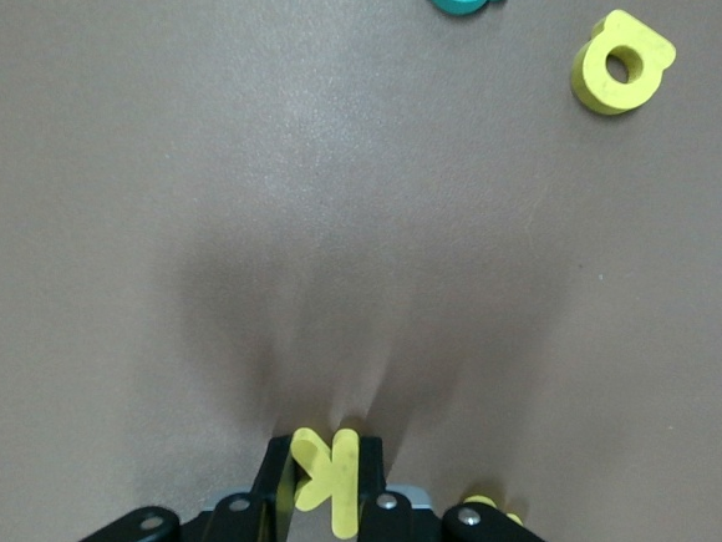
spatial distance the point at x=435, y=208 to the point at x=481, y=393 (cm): 6.2
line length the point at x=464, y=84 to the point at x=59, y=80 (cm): 12.2
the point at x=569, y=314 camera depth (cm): 15.7
